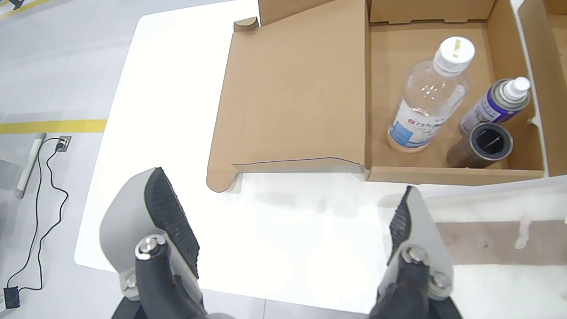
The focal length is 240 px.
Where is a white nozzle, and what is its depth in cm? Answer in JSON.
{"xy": [519, 87], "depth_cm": 25.0}
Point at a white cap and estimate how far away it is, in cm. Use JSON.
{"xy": [455, 55], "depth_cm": 20.1}
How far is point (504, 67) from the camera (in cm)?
34.7
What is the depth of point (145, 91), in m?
0.510
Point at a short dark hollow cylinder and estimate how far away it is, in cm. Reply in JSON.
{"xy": [482, 147], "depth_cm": 30.0}
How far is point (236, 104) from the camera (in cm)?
44.2
